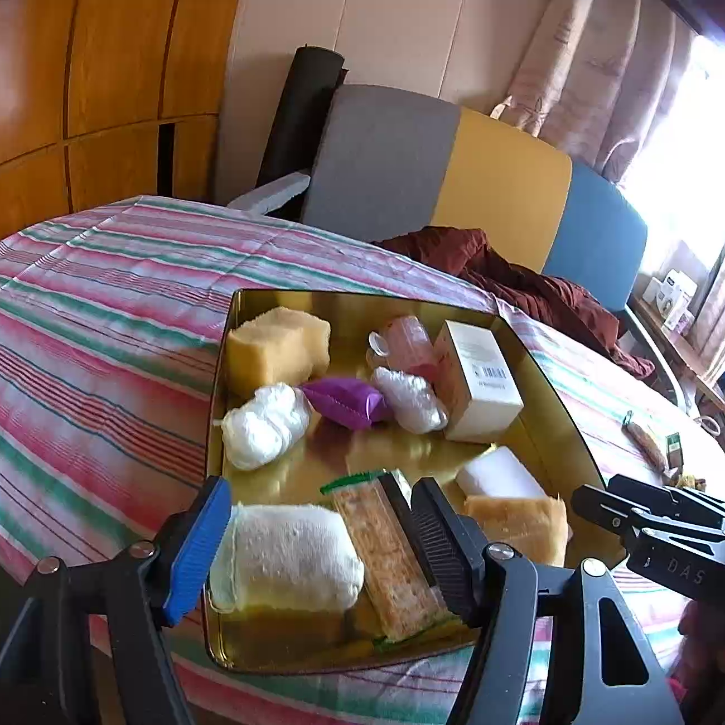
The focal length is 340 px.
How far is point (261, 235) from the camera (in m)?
0.483
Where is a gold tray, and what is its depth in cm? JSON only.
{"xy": [559, 412], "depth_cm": 24.6}
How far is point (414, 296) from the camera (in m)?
0.422
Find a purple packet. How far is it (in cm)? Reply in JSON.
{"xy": [347, 401], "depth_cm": 22.9}
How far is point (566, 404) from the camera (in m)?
0.334
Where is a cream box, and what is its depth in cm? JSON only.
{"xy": [480, 384], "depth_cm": 24.2}
